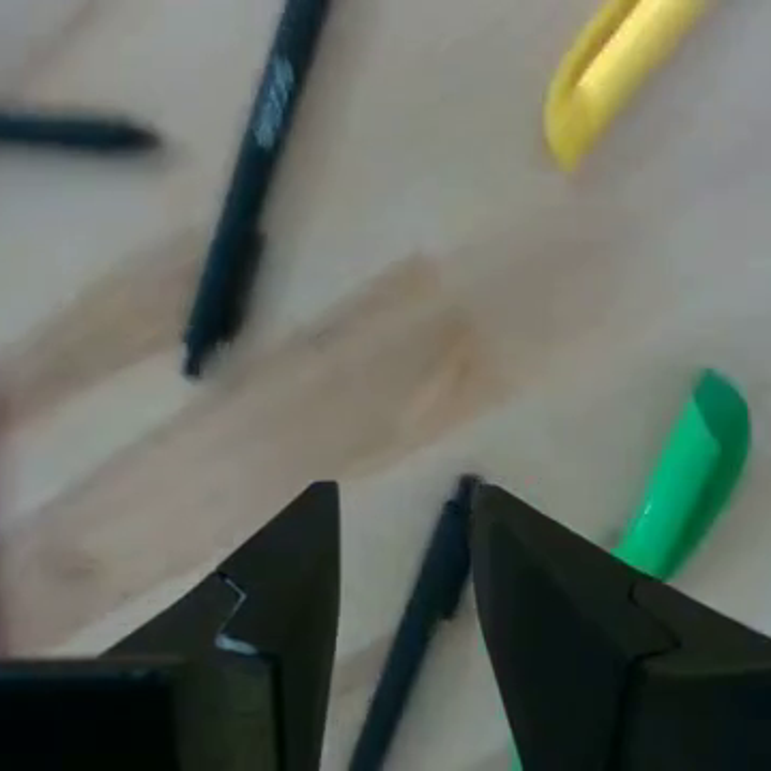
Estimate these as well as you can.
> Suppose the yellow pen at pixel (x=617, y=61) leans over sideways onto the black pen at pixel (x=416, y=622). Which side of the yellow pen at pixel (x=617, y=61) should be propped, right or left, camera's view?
left
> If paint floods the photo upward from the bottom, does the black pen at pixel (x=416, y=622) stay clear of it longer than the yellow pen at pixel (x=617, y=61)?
no
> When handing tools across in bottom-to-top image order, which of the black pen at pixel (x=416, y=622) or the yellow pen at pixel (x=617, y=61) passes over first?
the black pen
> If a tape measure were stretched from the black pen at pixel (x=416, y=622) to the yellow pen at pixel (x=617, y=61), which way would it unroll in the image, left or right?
right
